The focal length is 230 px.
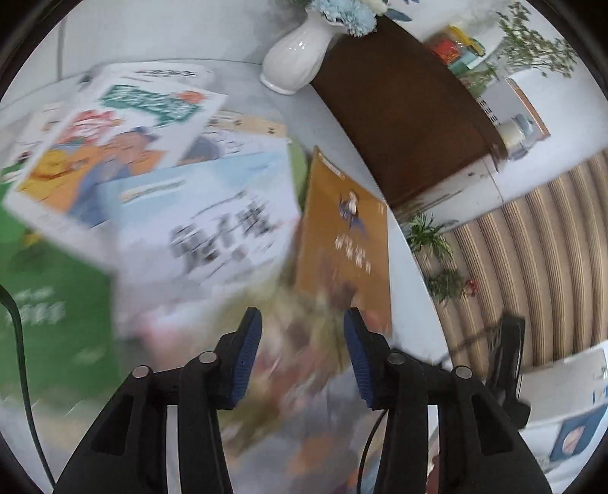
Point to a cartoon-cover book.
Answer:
(114, 129)

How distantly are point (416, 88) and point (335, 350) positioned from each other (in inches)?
15.25

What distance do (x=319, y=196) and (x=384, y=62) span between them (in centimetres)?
28.6

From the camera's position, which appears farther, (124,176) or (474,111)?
(474,111)

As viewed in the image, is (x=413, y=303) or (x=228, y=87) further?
(x=413, y=303)

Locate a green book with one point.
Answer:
(49,304)

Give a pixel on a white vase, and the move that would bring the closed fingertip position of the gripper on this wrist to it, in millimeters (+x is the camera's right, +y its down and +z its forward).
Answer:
(296, 57), offset (-8, -341, 138)

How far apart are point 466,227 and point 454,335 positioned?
0.868 m

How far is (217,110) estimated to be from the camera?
206 mm

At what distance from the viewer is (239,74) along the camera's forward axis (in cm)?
30.3

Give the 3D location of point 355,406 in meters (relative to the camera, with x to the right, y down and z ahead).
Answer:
(0.058, 0.167, 0.210)

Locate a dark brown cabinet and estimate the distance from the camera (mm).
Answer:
[399, 106], 303 mm

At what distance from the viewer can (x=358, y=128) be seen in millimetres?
376

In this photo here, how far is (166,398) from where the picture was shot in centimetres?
6.2

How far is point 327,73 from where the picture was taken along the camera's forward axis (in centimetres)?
36.8

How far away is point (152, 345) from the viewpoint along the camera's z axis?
0.132 meters

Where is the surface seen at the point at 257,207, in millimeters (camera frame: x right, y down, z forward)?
(-40, -42, 205)

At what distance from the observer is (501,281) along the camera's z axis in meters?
1.142

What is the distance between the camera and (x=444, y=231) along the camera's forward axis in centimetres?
138.8

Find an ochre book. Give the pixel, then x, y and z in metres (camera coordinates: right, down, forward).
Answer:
(342, 236), at (0.048, -0.021, 0.272)

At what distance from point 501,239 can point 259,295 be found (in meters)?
1.612

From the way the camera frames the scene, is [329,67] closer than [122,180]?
No
